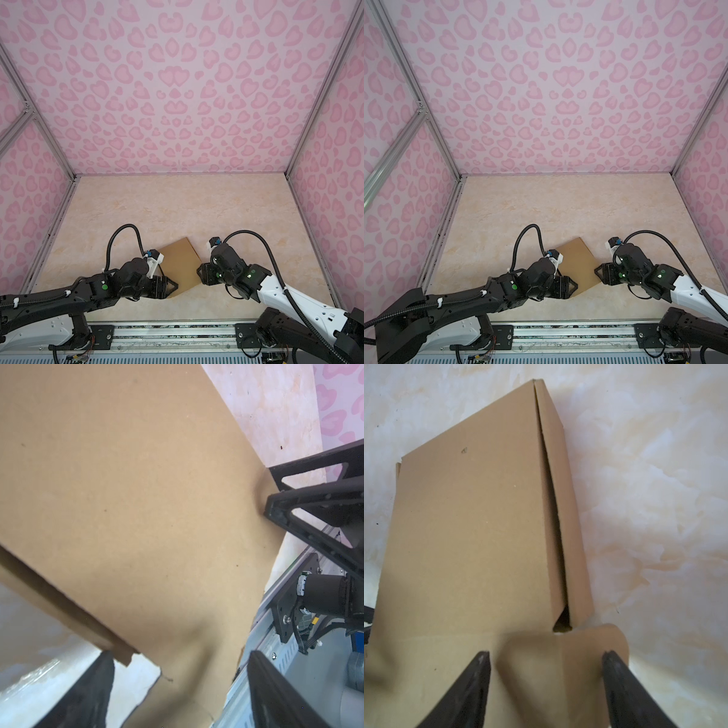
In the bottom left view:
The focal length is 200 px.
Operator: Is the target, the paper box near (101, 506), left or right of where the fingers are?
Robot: Left.
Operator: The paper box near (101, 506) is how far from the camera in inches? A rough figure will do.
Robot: 3 in.
